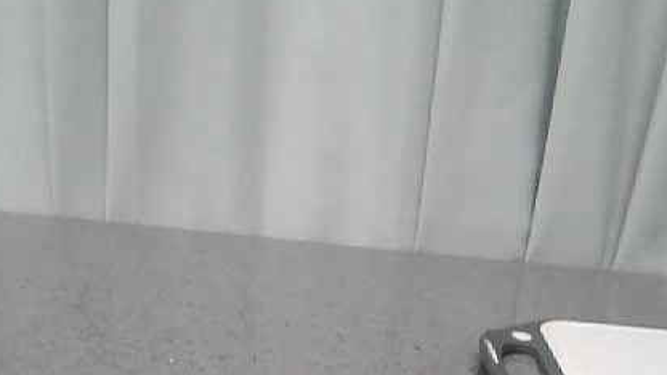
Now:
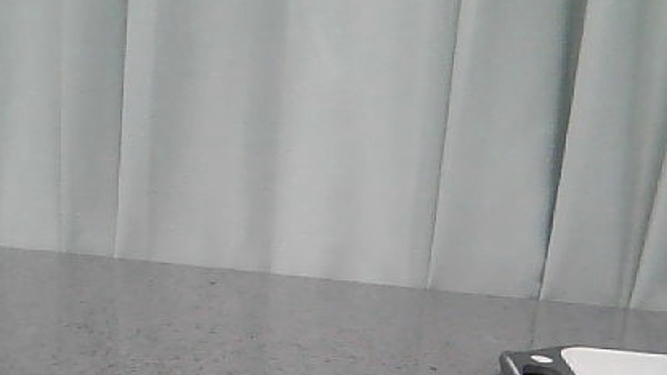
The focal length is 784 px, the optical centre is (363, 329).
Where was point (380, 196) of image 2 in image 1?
[369, 160]
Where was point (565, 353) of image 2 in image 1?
[544, 328]
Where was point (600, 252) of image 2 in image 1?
[586, 215]
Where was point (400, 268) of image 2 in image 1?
[388, 231]
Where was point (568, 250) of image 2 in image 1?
[554, 214]
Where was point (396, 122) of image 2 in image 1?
[384, 86]
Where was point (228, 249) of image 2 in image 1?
[218, 213]
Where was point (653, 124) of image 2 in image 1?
[641, 88]
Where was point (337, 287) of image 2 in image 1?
[326, 252]
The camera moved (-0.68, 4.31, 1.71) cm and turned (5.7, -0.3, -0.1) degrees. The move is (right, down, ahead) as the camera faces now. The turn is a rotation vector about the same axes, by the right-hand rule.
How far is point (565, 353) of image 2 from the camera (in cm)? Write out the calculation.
Match in image 1: (544, 328)
Lens distortion: small
Without the rotation = (544, 328) rotated by (-5.7, 0.3, 0.1) degrees = (549, 407)
Disparity in y = 407 − 353 = 54 px
Pixels from centre = 407 − 329 = 78 px
Depth = (focal length × move down − pixels from centre × move ahead) / disparity = (784 × 4.31 − 78 × 1.71) / 54 = (3379.04 − 133.38) / 54 = 3245.66 / 54 = 60.1 cm
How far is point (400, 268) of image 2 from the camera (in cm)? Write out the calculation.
Match in image 1: (388, 231)
Lens distortion: small
Without the rotation = (388, 231) rotated by (-5.7, 0.3, 0.1) degrees = (392, 310)
Disparity in y = 310 − 268 = 42 px
Pixels from centre = 310 − 329 = -19 px
Depth = (focal length × move down − pixels from centre × move ahead) / disparity = (784 × 4.31 − (-19) × 1.71) / 42 = (3379.04 − (-32.49)) / 42 = 3411.53 / 42 = 81.2 cm
